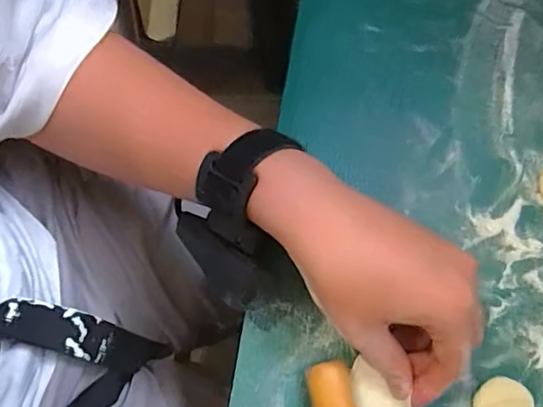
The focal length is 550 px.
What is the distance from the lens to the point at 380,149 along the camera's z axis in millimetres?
395

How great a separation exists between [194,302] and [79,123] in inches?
8.37

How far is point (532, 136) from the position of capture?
1.309 ft

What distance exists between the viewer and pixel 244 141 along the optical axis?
30.5 cm

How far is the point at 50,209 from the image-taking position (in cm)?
47.7

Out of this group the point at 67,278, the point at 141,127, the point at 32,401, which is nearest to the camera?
the point at 141,127

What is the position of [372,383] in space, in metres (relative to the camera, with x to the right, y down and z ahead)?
(0.064, 0.113, 0.340)

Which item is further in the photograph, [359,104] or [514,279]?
[359,104]

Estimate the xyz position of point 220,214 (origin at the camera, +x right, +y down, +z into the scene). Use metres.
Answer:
(-0.028, 0.006, 0.308)

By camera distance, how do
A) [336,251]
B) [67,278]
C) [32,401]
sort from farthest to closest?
[67,278], [32,401], [336,251]

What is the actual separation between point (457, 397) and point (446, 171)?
0.509 feet

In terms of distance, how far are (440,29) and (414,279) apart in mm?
238

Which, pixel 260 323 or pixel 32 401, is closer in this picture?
pixel 260 323

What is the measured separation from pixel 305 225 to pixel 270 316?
9.5 cm

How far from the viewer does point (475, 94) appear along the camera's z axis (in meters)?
0.411

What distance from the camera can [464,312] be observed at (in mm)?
281

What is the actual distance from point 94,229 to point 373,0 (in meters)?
0.303

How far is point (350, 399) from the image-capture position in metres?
0.317

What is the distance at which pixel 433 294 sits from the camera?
0.278 meters

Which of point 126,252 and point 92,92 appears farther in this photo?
point 126,252

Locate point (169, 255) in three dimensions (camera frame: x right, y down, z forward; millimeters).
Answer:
(-89, 45, 481)

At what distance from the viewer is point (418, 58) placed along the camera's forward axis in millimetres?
423
